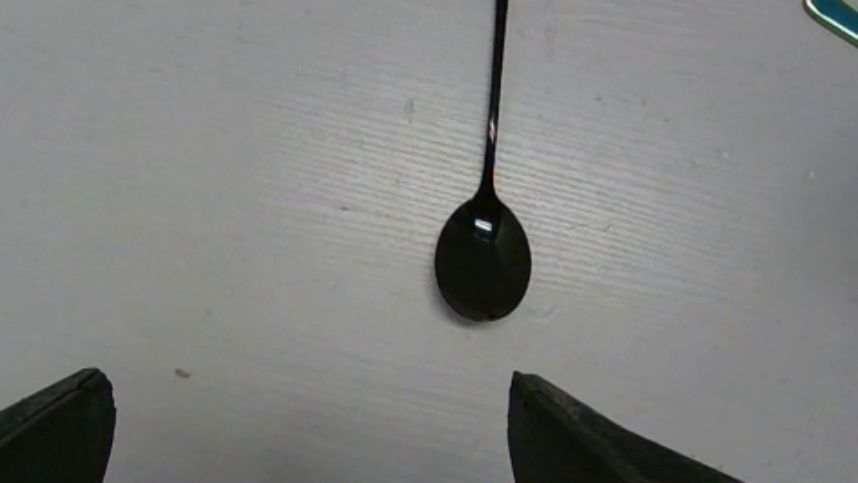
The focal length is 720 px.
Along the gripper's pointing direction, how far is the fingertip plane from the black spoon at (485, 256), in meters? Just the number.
0.118

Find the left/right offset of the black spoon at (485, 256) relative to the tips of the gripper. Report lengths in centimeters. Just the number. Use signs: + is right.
+6.6

